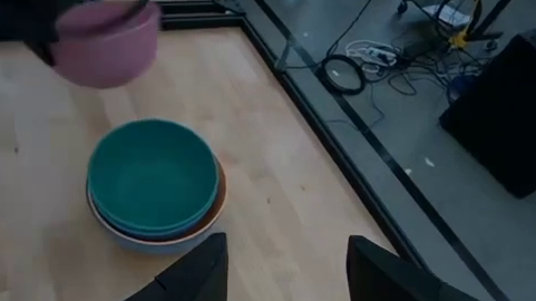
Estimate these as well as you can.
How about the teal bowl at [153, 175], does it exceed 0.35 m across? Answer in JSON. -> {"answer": false}
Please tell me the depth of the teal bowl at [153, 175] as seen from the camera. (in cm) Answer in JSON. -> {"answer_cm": 47.0}
